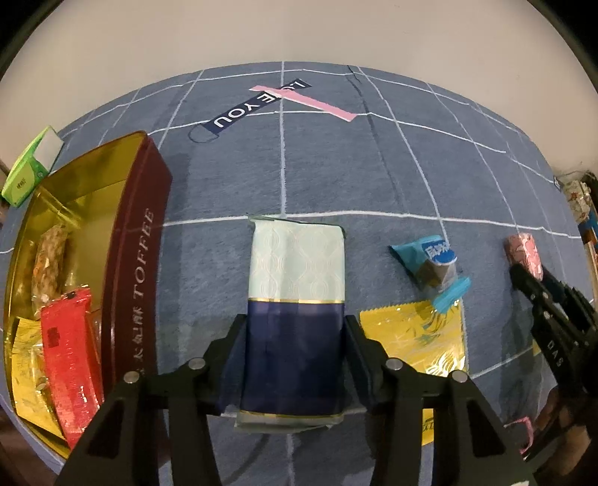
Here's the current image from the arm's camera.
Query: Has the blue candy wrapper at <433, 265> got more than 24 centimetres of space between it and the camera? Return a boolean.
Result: false
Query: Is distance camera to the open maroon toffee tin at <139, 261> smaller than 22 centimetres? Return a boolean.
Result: true
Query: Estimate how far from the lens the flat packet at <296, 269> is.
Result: 12.0 centimetres
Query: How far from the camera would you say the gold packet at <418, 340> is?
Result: 11.5 centimetres
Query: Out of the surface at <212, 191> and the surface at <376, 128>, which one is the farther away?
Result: the surface at <376, 128>
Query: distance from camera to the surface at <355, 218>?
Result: 15.4 centimetres
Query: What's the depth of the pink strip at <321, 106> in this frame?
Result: 20.6 centimetres
